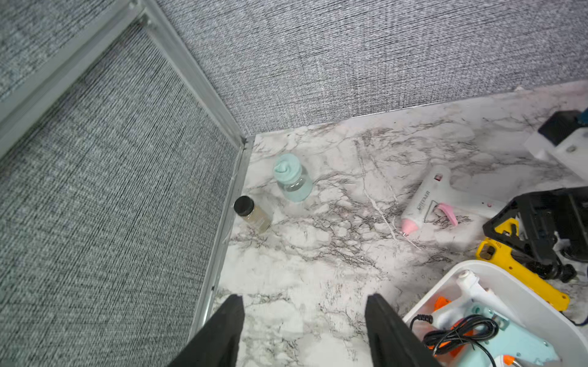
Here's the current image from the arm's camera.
Q: depth of the point at <341, 292>
Answer in a sentence.
A: The point at <341, 292> lies at roughly 39.7 centimetres from the camera.
Q: Can you tell me which is farther away, the point at <363, 156> or the small black-capped bottle at pixel <251, 211>? Answer in a sentence.
A: Between the small black-capped bottle at pixel <251, 211> and the point at <363, 156>, the one that lies farther from the camera is the point at <363, 156>.
Q: how far is the point at <280, 345> from the small black-capped bottle at pixel <251, 211> in real life
Answer in a sentence.
A: The vector from the small black-capped bottle at pixel <251, 211> to the point at <280, 345> has a length of 24.6 centimetres.
